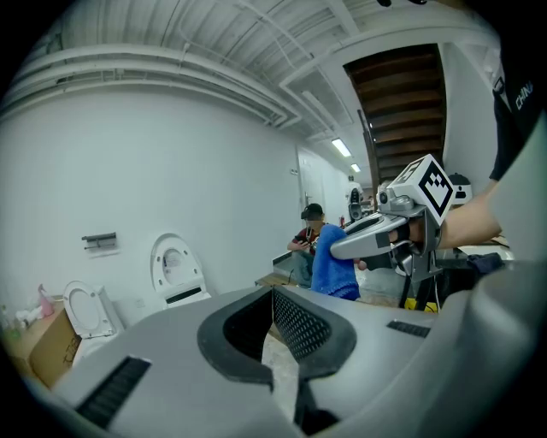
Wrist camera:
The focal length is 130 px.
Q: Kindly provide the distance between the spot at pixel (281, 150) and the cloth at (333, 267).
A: 236 cm
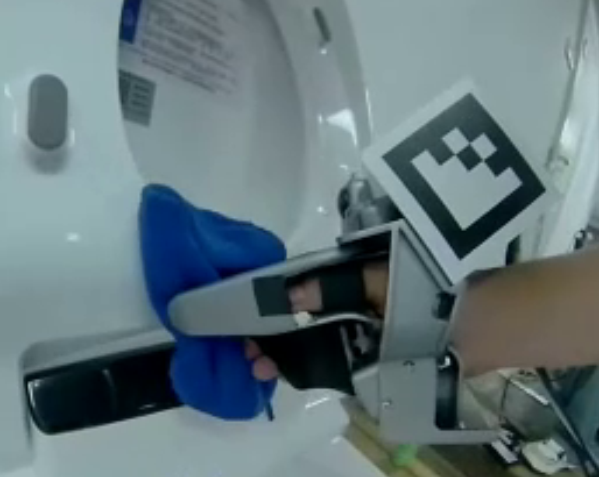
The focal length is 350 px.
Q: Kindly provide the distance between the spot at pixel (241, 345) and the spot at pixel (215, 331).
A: 4 cm
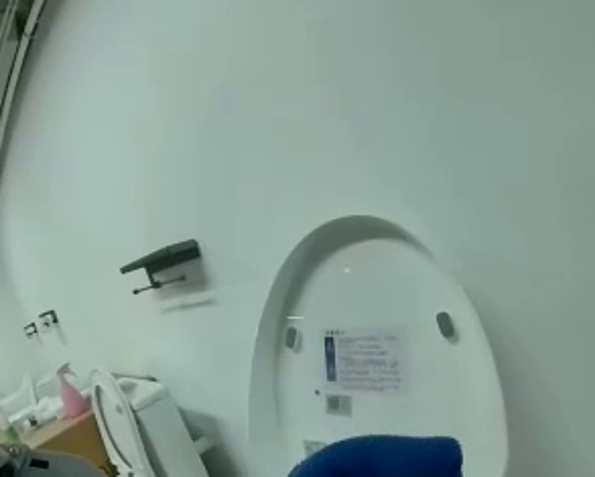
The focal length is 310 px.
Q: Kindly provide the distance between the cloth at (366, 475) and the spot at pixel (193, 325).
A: 89 cm
